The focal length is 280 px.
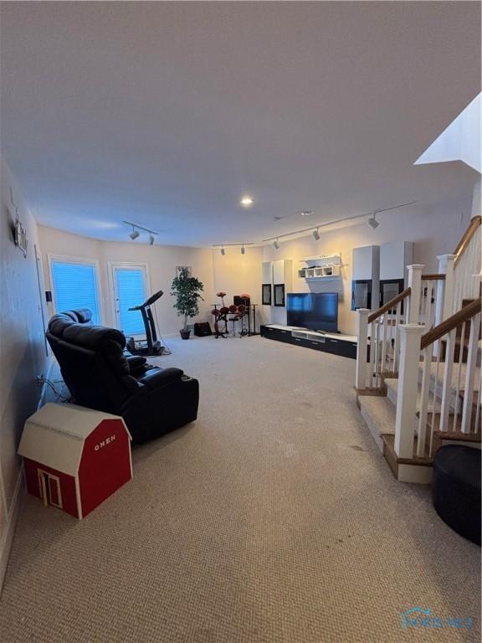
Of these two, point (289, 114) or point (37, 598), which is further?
point (289, 114)

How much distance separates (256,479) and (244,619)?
0.87 m

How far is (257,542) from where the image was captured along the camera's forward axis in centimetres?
153

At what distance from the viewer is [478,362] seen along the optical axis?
9.14 ft

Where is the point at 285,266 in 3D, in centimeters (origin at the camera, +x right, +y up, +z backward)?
(112, 137, -702)

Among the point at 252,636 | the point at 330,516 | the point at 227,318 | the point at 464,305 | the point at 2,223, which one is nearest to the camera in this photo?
the point at 252,636

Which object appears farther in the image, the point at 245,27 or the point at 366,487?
the point at 366,487

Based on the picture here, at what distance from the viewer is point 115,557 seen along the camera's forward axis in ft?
4.81

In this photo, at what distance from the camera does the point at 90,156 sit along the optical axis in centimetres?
248

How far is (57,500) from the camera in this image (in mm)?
1775

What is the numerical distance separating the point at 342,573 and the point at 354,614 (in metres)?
0.18

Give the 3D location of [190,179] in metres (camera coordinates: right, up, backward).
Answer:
(-0.55, 1.55, -3.07)

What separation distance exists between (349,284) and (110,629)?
18.9 feet

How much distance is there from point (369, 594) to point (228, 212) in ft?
14.3

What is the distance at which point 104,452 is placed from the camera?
184 centimetres

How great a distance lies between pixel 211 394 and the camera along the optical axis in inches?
142

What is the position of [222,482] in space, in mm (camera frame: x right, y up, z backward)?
(-134, -1149, -2008)

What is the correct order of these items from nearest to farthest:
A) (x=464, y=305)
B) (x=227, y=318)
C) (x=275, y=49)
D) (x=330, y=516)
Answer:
(x=275, y=49)
(x=330, y=516)
(x=464, y=305)
(x=227, y=318)

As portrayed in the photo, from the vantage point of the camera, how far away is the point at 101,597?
4.20ft

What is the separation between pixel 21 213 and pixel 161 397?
2.74 metres

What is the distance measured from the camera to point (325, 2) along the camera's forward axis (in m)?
1.16

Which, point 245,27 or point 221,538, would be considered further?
point 221,538

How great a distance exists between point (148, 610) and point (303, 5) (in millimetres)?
2652
